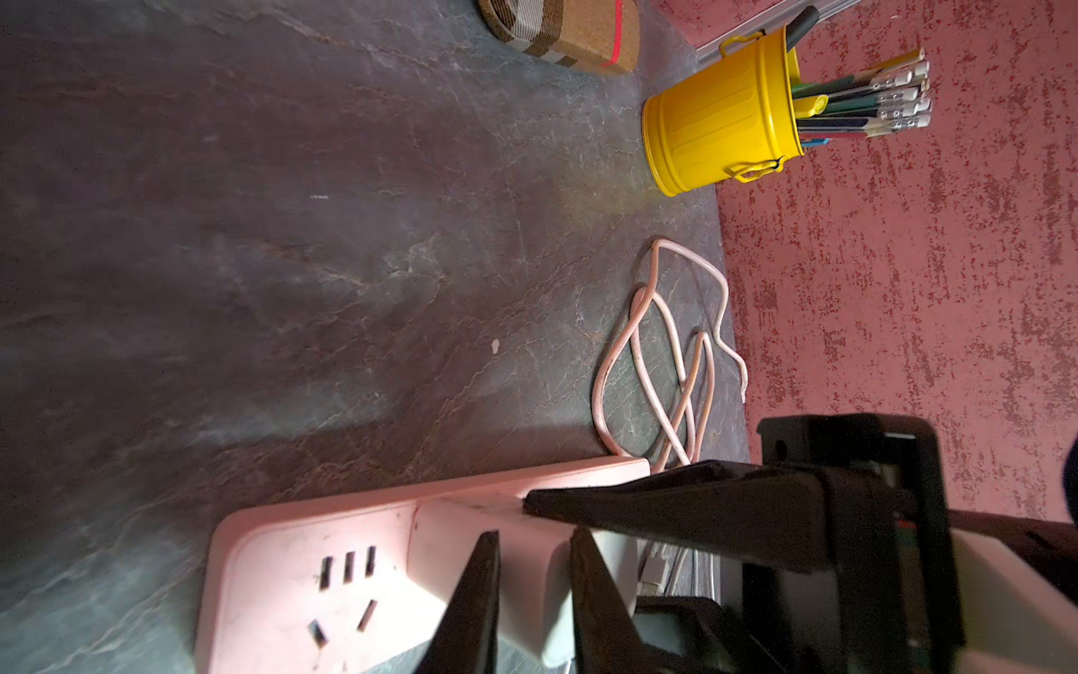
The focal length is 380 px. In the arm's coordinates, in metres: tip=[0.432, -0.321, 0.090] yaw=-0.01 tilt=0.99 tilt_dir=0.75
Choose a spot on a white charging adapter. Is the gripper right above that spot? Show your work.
White charging adapter: pixel (533, 567)
Where the gripper would land: (535, 548)
Gap right in the picture ~ -0.005 m
Gap up in the picture ~ -0.002 m
Picture right, in the arm's axes = (cos(yaw), sin(yaw)) = (cos(-0.01), sin(-0.01)) = (1.000, -0.010)
Picture up, in the arm's axes = (-sin(yaw), cos(yaw)) = (0.010, 1.000)
Move = gap right * picture right + gap up * picture up = -0.005 * (1.000, -0.010) + (-0.002) * (0.010, 1.000) = (-0.005, -0.002) m
Target = tip + move = (0.432, -0.321) + (-0.005, -0.002) = (0.427, -0.323) m
Distance to move = sqrt((-0.005)**2 + (-0.002)**2) = 0.005 m
Lined up (within 0.02 m)? 0.005 < 0.02, so yes
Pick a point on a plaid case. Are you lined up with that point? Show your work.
Plaid case: pixel (572, 31)
Where the gripper would land: (535, 548)
Gap right in the picture ~ 0.086 m
Gap up in the picture ~ 0.234 m
Picture right, in the arm's axes = (cos(yaw), sin(yaw)) = (cos(-0.01), sin(-0.01)) = (1.000, -0.010)
Picture up, in the arm's axes = (-sin(yaw), cos(yaw)) = (0.010, 1.000)
Move = gap right * picture right + gap up * picture up = 0.086 * (1.000, -0.010) + 0.234 * (0.010, 1.000) = (0.088, 0.233) m
Target = tip + move = (0.432, -0.321) + (0.088, 0.233) = (0.520, -0.088) m
Distance to move = sqrt(0.088**2 + 0.233**2) = 0.249 m
Lined up (within 0.02 m)? 0.249 >= 0.02, so no
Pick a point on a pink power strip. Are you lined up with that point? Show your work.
Pink power strip: pixel (302, 543)
Where the gripper would land: (535, 548)
Gap right in the picture ~ -0.037 m
Gap up in the picture ~ -0.001 m
Picture right, in the arm's axes = (cos(yaw), sin(yaw)) = (cos(-0.01), sin(-0.01)) = (1.000, -0.010)
Picture up, in the arm's axes = (-sin(yaw), cos(yaw)) = (0.010, 1.000)
Move = gap right * picture right + gap up * picture up = -0.037 * (1.000, -0.010) + (-0.001) * (0.010, 1.000) = (-0.037, -0.001) m
Target = tip + move = (0.432, -0.321) + (-0.037, -0.001) = (0.395, -0.322) m
Distance to move = sqrt((-0.037)**2 + (-0.001)**2) = 0.037 m
Lined up (within 0.02 m)? 0.037 >= 0.02, so no
